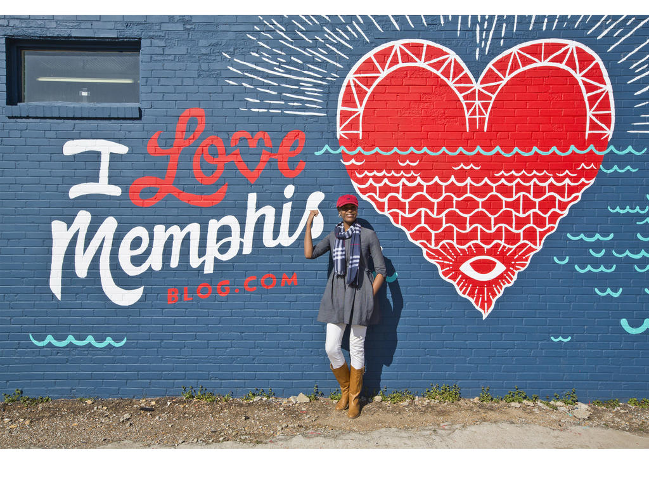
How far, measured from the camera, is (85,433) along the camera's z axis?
13.9 feet

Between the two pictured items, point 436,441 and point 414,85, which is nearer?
point 436,441

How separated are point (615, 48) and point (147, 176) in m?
5.29

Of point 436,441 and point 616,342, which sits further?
point 616,342

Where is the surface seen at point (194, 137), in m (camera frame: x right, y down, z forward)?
(-1.42, -1.15, 4.83)

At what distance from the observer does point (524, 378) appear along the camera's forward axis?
488cm

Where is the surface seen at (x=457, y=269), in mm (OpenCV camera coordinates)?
(1469, 283, 4863)

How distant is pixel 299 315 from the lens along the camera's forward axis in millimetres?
4867

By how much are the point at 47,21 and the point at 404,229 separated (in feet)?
14.7

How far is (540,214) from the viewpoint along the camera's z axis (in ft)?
15.9

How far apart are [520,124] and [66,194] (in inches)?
197

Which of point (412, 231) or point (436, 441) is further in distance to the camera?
point (412, 231)

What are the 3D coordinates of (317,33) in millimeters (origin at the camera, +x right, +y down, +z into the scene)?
(-73, -2284, 4816)

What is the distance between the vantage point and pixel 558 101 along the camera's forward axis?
4809 millimetres

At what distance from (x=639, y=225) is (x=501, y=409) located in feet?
8.27

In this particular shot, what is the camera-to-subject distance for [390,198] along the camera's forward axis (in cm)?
486

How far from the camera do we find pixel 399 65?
482cm

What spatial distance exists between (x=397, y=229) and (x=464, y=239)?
737 mm

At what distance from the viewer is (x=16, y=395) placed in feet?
15.8

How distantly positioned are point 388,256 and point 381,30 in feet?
8.13

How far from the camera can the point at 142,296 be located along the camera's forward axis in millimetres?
4852
